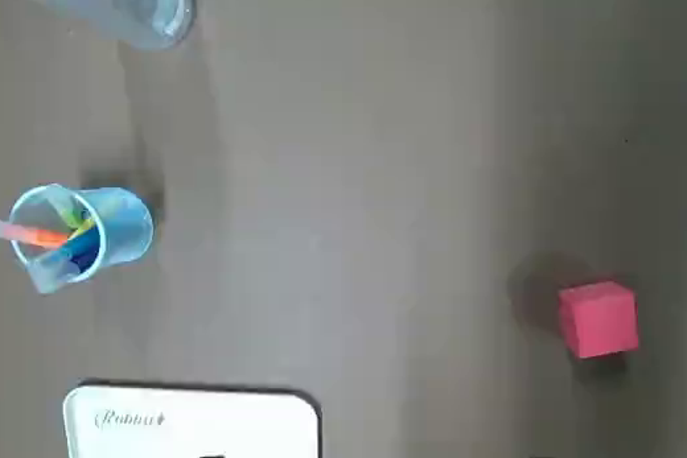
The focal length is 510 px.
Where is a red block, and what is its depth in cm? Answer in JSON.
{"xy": [597, 313], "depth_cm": 51.5}
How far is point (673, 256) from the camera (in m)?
0.56
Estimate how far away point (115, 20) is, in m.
0.41
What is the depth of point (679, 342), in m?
0.59
